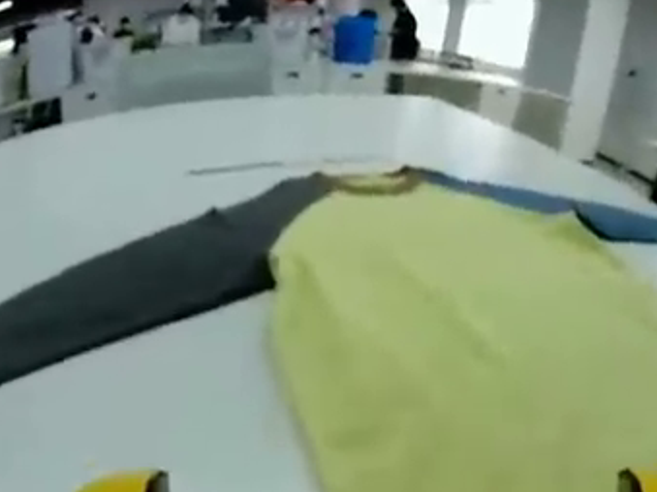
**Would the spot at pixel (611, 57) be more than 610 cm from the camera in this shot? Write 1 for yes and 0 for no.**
0

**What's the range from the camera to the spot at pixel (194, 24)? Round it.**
Approximately 505 cm

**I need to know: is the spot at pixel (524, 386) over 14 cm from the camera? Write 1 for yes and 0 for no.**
1

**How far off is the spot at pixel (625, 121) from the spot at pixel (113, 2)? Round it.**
Approximately 692 cm

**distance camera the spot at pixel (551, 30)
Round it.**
Approximately 337 cm

